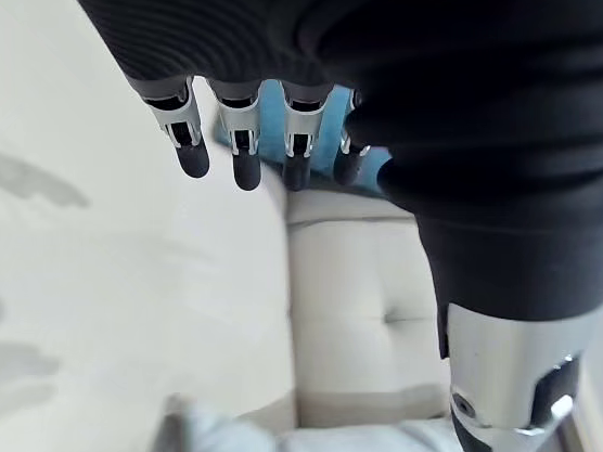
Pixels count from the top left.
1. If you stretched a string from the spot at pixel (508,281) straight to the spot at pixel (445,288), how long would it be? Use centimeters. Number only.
1.5
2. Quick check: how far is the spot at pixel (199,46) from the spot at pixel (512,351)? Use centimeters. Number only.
9.9
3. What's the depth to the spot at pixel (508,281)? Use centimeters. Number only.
6.3
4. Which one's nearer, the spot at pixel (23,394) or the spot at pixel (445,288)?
spot at pixel (445,288)
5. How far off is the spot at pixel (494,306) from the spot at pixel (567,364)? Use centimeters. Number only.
2.2
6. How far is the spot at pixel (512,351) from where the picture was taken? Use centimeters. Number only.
7.1
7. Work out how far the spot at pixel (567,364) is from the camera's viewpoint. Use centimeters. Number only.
7.0
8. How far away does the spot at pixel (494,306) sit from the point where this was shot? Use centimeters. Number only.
6.8
